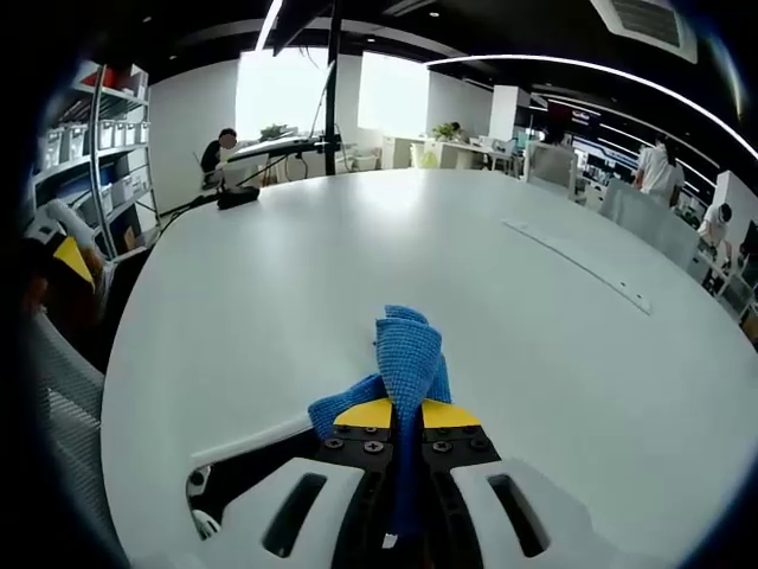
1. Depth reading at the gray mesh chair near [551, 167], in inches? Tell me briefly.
Maybe 56 in.
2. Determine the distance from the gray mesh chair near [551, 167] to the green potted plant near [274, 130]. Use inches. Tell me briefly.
Approximately 105 in.
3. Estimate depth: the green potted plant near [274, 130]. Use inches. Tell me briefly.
Somewhere near 81 in.
